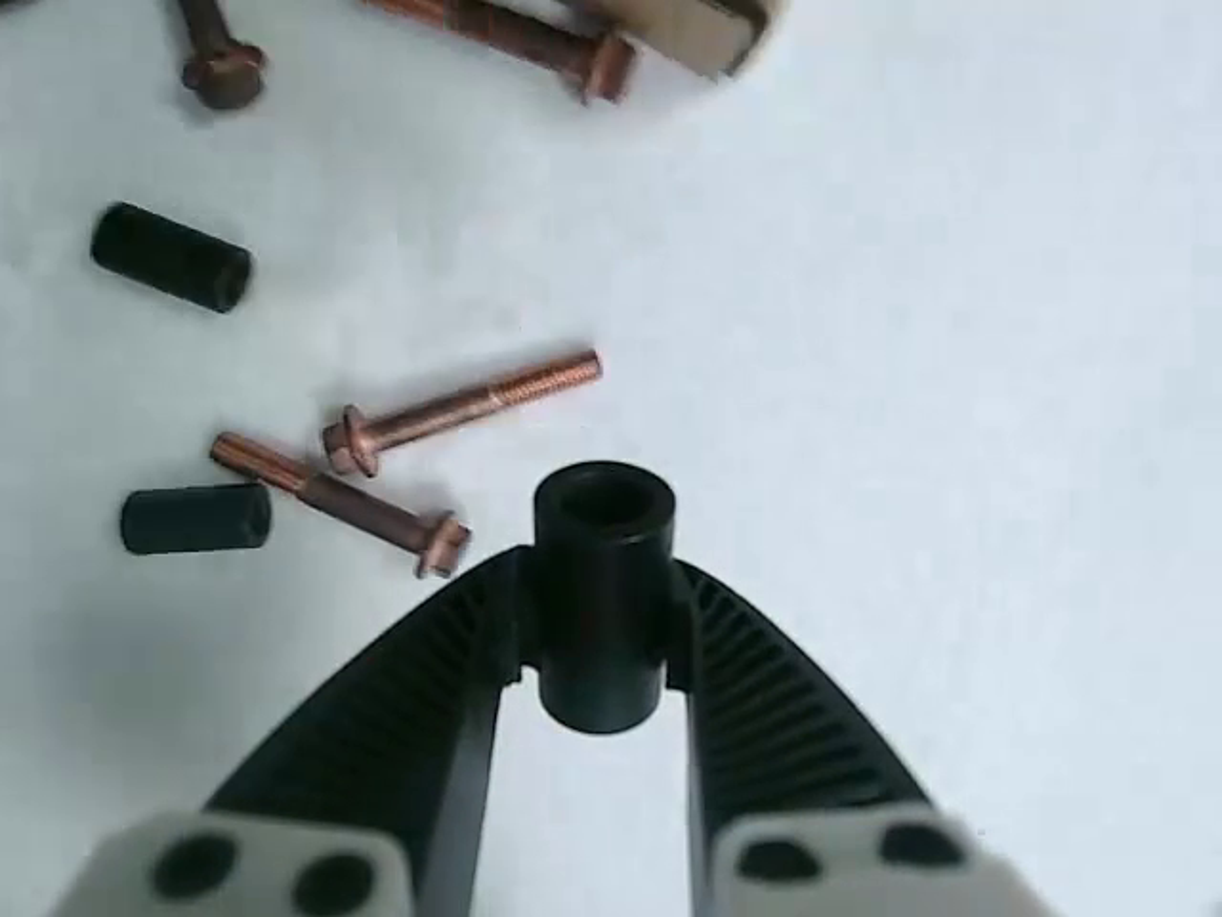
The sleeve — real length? 0.043 metres.
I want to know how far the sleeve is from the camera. 0.122 metres.
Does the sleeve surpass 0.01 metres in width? Yep.
